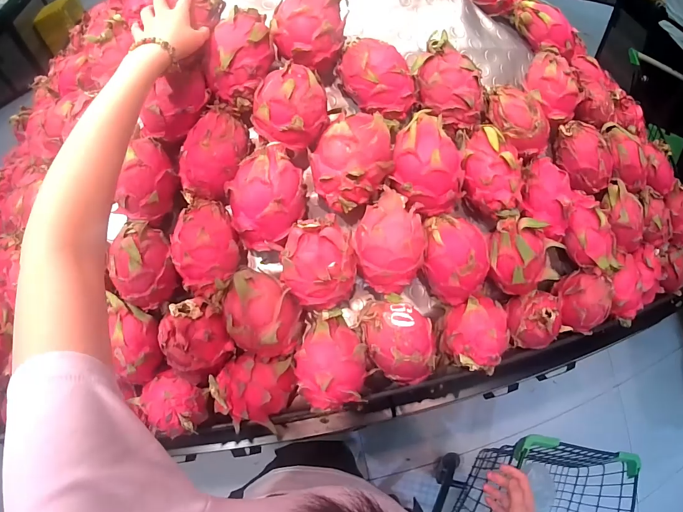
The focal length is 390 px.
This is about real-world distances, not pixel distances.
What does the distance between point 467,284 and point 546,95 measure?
0.296 meters

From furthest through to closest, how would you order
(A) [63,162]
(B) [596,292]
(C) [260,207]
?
(B) [596,292], (C) [260,207], (A) [63,162]

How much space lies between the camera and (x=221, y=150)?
41.5 cm

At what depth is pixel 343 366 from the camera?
43.1 cm

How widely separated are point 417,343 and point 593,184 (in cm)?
36.2

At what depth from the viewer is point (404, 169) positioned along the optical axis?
442mm

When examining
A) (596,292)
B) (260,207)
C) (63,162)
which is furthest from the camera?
(596,292)

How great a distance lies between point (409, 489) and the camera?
1139mm

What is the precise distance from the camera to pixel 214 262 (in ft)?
1.383

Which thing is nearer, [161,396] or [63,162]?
[63,162]

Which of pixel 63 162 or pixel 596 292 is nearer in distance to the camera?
pixel 63 162

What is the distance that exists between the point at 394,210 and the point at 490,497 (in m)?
0.425

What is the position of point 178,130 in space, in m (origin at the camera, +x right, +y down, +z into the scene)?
(-0.199, -0.160, 0.431)

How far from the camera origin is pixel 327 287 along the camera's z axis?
0.429 metres

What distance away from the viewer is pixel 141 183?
40.5 cm

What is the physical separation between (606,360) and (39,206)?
1.777m

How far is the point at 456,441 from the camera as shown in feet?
3.975

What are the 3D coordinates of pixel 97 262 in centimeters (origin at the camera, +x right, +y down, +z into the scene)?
(-17.6, 0.2, 23.8)

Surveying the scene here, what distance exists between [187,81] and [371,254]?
1.002ft

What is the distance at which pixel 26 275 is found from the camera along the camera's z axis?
194 millimetres

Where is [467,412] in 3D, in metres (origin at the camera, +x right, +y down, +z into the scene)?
(0.445, 0.523, 1.189)

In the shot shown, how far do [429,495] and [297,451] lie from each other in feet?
2.588
